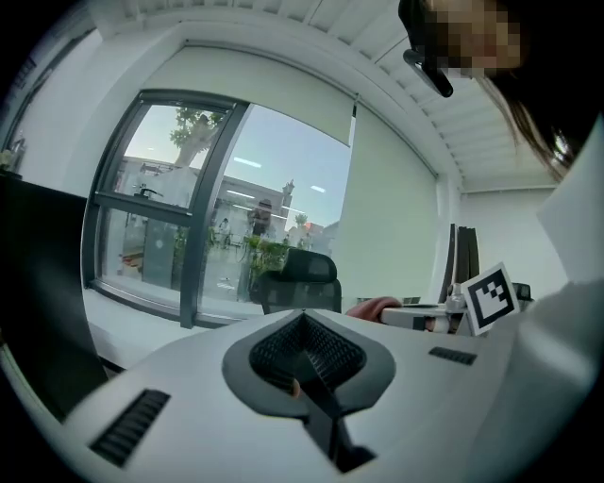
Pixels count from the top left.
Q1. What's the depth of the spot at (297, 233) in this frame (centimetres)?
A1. 93.4

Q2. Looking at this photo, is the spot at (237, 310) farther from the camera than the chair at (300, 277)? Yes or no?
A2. Yes.

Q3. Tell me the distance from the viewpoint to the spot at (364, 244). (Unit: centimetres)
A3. 107.1

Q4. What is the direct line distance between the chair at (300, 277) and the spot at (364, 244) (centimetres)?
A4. 63.5

